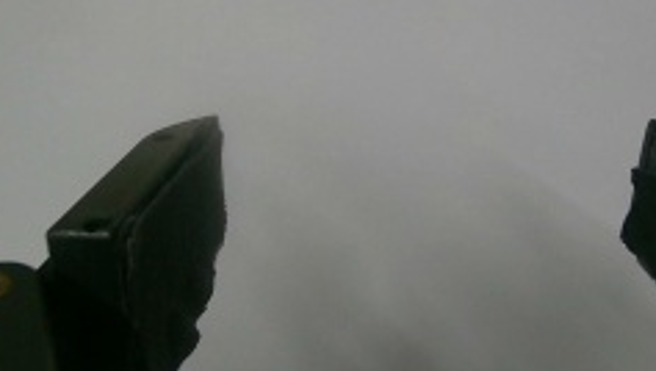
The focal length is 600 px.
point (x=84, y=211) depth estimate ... 7.2 cm.
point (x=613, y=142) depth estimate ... 18.1 cm.
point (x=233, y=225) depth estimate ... 17.5 cm.
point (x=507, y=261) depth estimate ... 16.4 cm.
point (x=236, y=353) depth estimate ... 15.6 cm.
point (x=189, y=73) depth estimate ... 20.7 cm.
